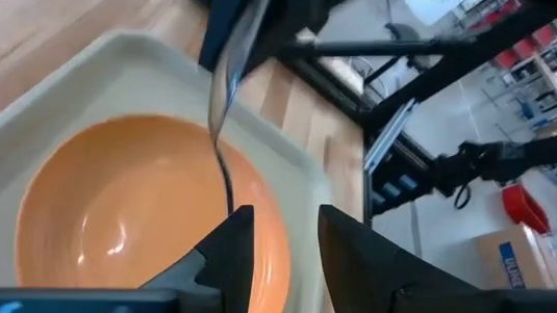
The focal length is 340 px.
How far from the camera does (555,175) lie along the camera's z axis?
14.850ft

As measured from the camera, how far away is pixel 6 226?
0.24 m

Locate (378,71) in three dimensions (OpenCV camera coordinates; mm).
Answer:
(761, -653, 2640)

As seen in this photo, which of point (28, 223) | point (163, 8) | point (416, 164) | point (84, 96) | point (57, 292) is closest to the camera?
point (57, 292)

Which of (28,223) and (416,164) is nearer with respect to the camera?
(28,223)

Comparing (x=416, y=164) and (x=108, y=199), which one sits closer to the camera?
(x=108, y=199)

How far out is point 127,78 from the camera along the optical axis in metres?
0.38

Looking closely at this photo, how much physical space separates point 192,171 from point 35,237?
0.541 ft

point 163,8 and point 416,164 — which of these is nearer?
point 163,8

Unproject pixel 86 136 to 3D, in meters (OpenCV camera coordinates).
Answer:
(-0.166, -0.017, 0.282)

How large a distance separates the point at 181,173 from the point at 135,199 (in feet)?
0.20

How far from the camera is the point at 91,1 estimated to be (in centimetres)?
40.1

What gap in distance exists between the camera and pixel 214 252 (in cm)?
7.0

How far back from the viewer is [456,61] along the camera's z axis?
56.2 cm

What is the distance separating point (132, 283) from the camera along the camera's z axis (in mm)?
275

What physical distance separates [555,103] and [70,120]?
216.31 inches

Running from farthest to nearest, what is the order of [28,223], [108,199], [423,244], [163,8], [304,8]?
[423,244] > [163,8] > [108,199] > [28,223] > [304,8]

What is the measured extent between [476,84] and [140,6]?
588.7cm

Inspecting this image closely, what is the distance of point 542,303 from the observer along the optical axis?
37mm

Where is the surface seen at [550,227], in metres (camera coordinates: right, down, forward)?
(2.804, 0.735, 3.604)

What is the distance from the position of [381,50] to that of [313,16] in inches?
20.06

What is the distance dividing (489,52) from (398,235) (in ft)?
6.68

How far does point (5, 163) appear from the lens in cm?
25.8
